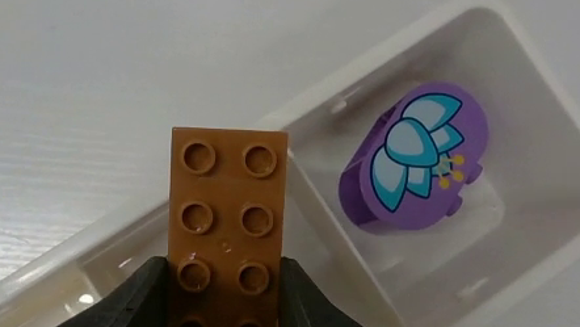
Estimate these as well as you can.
In this image, would the orange lego near <226, 172> be right or left of the rounded purple lego near <404, 179>?
A: left B: right
A
Going by the photo, to move the orange lego near <226, 172> to where the white container near <428, 288> is, would you go right or left?
A: right B: left
A
In image coordinates, must the white container near <428, 288> move up or down to reach the rounded purple lego near <404, 179>?
A: up B: down
A
Which is it in the photo: is the white container near <428, 288> up or down from the orange lego near <226, 172>?
A: up B: down
B
Against the orange lego near <226, 172> as a reference, what is the depth of the white container near <428, 288> relative to the camera? Pick farther or closer.
A: farther B: closer
A
